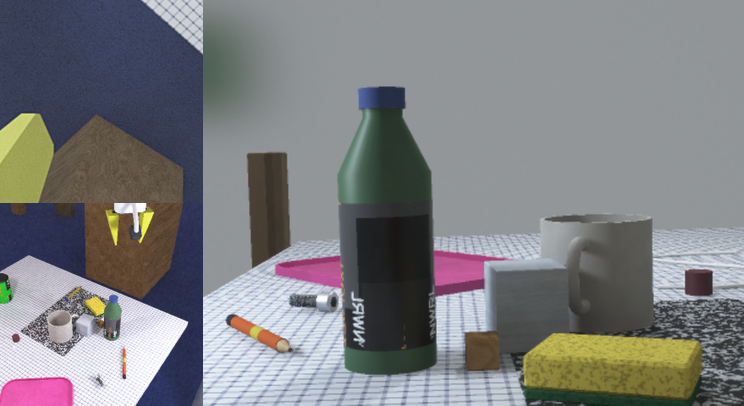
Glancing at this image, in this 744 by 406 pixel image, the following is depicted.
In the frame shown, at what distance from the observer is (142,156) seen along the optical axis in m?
1.65

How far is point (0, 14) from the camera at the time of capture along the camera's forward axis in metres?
1.39

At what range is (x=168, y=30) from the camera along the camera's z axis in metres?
1.25

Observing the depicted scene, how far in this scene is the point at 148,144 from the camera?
170.9 cm

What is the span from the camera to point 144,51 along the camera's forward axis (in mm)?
1347

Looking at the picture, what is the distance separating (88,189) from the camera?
135.6 centimetres

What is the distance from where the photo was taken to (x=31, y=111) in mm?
1715

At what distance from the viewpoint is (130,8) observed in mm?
1239

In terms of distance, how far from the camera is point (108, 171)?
146.8 centimetres
